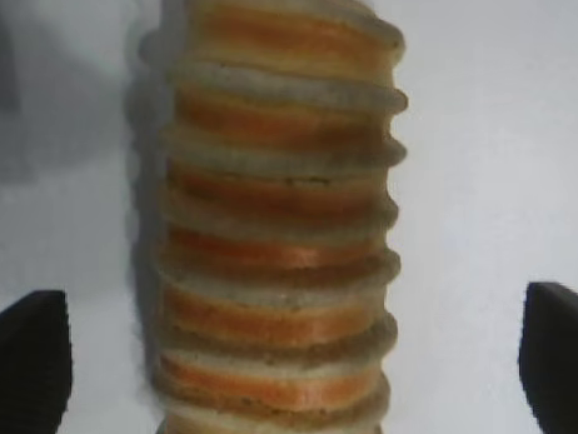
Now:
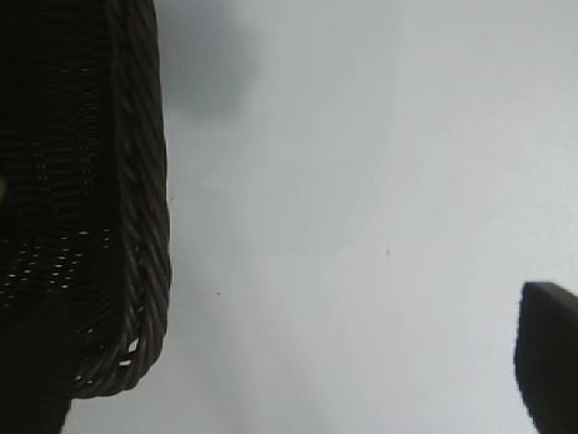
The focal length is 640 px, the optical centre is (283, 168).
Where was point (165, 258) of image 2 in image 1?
out of view
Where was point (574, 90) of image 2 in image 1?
[479, 103]
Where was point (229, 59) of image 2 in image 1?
out of view
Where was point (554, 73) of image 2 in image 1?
[440, 76]
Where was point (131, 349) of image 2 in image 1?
out of view
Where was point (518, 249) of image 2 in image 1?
[420, 387]
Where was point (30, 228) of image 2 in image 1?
out of view
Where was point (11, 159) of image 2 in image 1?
out of view
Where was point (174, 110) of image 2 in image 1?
out of view
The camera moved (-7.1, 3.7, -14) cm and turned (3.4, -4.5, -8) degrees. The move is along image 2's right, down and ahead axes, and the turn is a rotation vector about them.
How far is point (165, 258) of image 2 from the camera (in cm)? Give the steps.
Match in image 1: out of view, so can't triangulate
Estimated depth ≈ 21.9 cm
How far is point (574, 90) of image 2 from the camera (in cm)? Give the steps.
Match in image 1: (479, 103)
Lens distortion: small
Corrected for the turn = (479, 103) rotated by (-3.4, 4.5, 8) degrees = (539, 172)
Parallax in y = 172 - 90 = 82 px
Pixels from centre = 172 - 168 = 4 px
Depth = (focal length × move down - pixels from centre × move ahead) / parallax = (640 × 3.7 - 4 × (-14)) / 82 = (2368 - (-56)) / 82 = 2424 / 82 = 29.6 cm
